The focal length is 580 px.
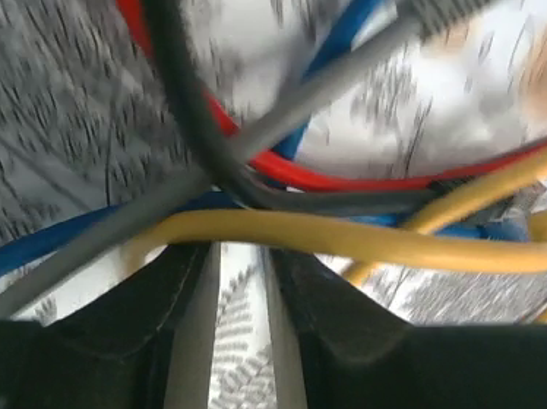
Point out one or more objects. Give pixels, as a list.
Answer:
- cables (227, 173)

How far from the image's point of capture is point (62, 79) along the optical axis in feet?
0.351

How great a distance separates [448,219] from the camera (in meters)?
0.161

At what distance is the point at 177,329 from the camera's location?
75 millimetres

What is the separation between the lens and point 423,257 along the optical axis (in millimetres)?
127

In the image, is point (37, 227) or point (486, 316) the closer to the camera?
point (37, 227)

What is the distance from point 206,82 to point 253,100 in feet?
0.042

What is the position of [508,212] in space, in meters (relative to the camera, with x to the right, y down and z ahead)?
(0.072, 0.002, 0.181)

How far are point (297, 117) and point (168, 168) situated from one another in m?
0.032

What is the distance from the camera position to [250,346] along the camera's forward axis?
0.202 metres

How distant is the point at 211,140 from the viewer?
117 millimetres

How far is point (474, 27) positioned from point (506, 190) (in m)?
0.052

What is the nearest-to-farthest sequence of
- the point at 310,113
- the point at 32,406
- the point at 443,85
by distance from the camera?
1. the point at 32,406
2. the point at 310,113
3. the point at 443,85

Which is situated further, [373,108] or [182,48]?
[373,108]

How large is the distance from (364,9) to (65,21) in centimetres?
6.0

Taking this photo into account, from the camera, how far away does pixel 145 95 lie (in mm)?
117

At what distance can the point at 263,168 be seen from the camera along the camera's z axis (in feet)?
0.445

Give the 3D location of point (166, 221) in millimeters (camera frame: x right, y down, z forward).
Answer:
(-24, 4, 129)
